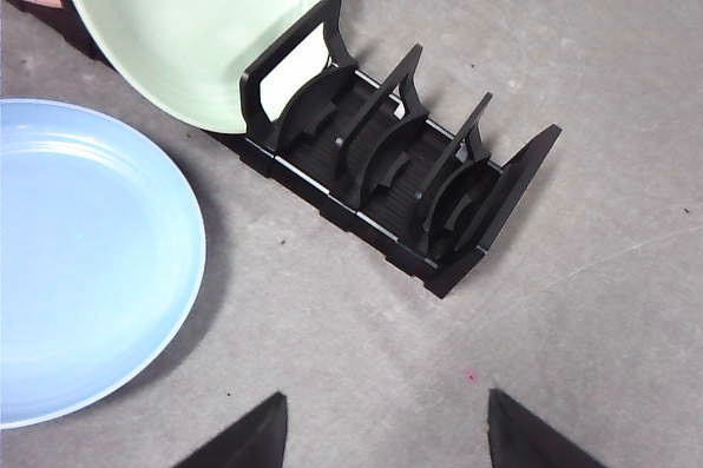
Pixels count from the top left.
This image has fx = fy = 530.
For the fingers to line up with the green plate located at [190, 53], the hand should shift 4.9 inches left.
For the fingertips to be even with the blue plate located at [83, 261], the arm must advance 7.9 inches.
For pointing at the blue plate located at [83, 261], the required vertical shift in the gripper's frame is down.
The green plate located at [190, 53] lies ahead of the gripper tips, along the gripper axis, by 10.5 inches.
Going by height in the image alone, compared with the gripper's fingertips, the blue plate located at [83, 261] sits higher.
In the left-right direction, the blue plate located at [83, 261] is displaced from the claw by 7.2 inches left.
